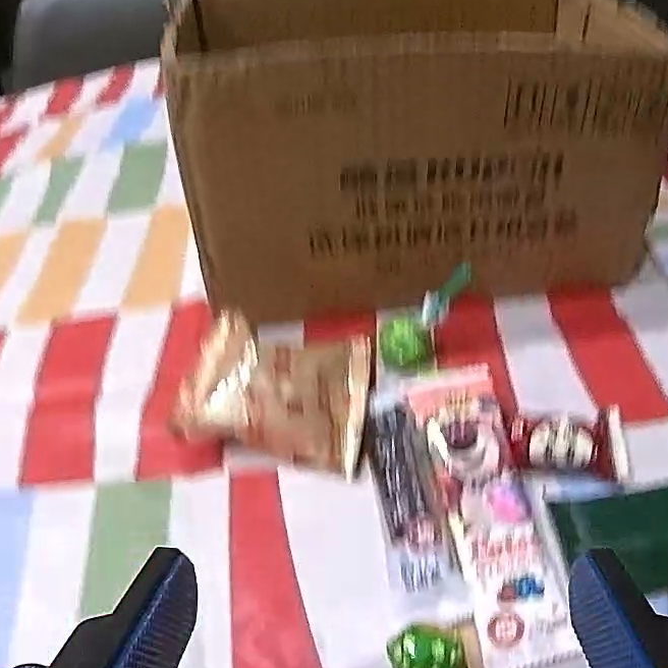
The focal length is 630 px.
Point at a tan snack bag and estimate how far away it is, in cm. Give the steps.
Location: (279, 405)
Edge pixels: (187, 377), (367, 408)
Apparent size = √((367 − 187)² + (408 − 377)²) = 183 px
Actual size ≈ 8.0 cm
Distance = focal length × actual size ÷ apparent size = 630 × 8.0 ÷ 183 = 27.5 cm
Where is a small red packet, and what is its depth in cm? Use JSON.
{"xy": [564, 441], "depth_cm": 25.6}
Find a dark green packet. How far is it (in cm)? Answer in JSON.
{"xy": [651, 538], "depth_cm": 24.0}
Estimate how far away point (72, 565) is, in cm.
23.5
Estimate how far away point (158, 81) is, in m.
0.582
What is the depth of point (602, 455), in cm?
25.8
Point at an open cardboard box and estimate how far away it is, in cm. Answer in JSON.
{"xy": [422, 141], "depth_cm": 24.9}
